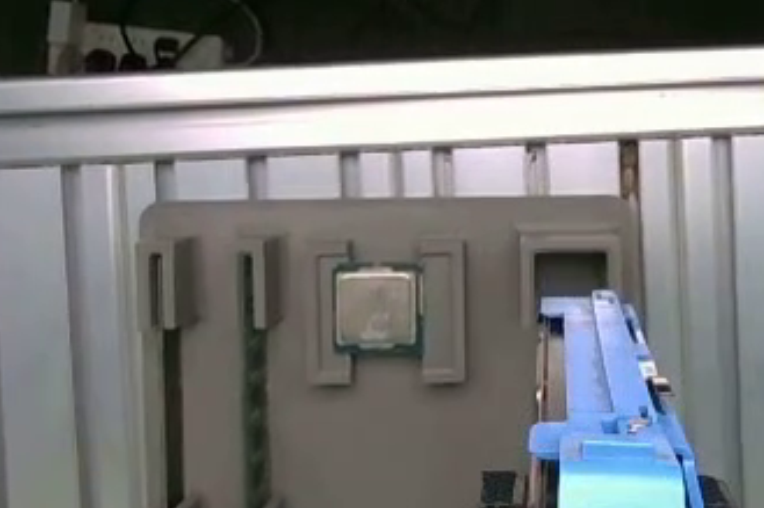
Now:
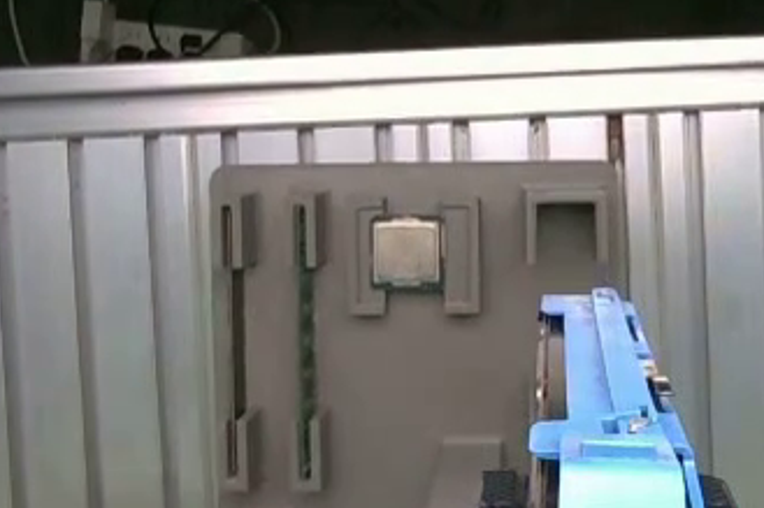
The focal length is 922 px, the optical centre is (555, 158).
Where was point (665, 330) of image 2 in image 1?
[689, 401]
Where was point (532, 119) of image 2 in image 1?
[530, 145]
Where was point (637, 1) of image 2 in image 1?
[643, 2]
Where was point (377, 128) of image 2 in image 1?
[342, 157]
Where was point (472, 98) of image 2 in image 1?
[457, 120]
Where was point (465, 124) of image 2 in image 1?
[448, 151]
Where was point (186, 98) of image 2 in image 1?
[114, 120]
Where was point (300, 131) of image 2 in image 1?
[250, 159]
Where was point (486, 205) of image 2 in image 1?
[473, 251]
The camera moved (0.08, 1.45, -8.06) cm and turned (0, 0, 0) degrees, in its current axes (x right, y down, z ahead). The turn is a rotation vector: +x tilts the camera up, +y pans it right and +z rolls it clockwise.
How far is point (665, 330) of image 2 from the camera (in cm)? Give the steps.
Same point in image 1: (689, 401)
Lens distortion: small
Corrected for the turn = (689, 401) rotated by (0, 0, 0) degrees = (689, 401)
Disparity in y = 401 - 330 = 71 px
Pixels from centre = 401 - 158 = 243 px
Depth = (focal length × move down - pixels from centre × move ahead) / disparity = (922 × 1.45 - 243 × (-8.06)) / 71 = (1336.9 - (-1958.58)) / 71 = 3295.48 / 71 = 46.4 cm
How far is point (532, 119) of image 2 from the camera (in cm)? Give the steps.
Same point in image 1: (530, 145)
Lens distortion: small
Corrected for the turn = (530, 145) rotated by (0, 0, 0) degrees = (530, 145)
Disparity in y = 145 - 119 = 26 px
Pixels from centre = 145 - 158 = -13 px
Depth = (focal length × move down - pixels from centre × move ahead) / disparity = (922 × 1.45 - (-13) × (-8.06)) / 26 = (1336.9 - 104.78) / 26 = 1232.12 / 26 = 47.4 cm
